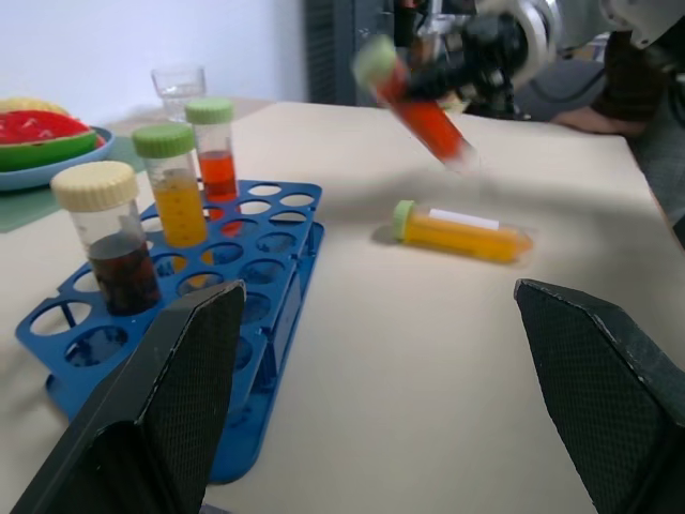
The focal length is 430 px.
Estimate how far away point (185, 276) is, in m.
0.253
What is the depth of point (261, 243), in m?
0.290
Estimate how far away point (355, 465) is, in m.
0.196
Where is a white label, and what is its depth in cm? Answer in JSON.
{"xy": [441, 214], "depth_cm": 35.6}
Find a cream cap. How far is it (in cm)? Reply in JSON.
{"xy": [93, 186], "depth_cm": 18.4}
